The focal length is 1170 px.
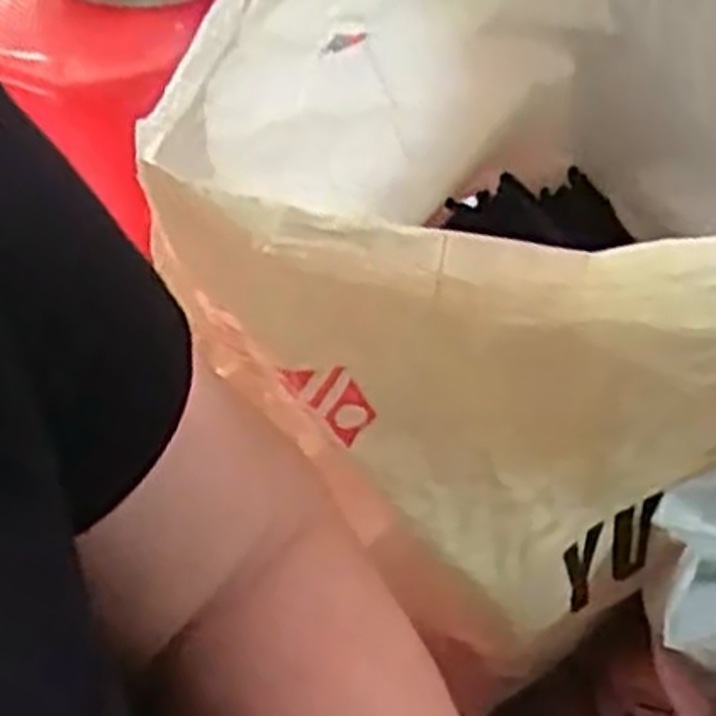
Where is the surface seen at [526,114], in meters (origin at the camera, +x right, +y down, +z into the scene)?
(0.116, -0.167, 0.790)

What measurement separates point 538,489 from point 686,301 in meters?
0.15

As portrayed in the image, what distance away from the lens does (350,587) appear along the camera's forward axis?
36.0 centimetres

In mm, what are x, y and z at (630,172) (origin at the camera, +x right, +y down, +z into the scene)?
(184, -126, 778)

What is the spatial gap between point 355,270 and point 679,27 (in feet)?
1.32

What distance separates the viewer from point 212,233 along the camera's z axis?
36.4cm

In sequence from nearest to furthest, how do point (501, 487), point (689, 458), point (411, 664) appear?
point (411, 664) < point (501, 487) < point (689, 458)

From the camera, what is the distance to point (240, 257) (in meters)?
0.36

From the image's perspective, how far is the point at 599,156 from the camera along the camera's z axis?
2.598ft

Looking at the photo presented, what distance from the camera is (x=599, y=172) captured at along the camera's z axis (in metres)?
0.80

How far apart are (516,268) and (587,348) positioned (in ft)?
0.19

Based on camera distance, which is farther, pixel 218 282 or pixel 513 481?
pixel 513 481

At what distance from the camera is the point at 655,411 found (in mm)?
474

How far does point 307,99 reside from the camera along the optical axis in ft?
1.99

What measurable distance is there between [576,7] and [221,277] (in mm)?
421

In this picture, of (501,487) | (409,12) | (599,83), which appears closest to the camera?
(501,487)

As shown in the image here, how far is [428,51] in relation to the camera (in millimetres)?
666

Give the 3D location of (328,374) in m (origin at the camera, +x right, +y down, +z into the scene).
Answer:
(-0.010, 0.006, 0.412)

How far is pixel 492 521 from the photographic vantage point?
1.613 ft

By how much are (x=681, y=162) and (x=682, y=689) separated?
34.9cm

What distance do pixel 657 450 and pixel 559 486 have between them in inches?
1.91

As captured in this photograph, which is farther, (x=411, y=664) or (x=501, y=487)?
(x=501, y=487)

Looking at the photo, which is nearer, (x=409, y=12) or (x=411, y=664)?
(x=411, y=664)
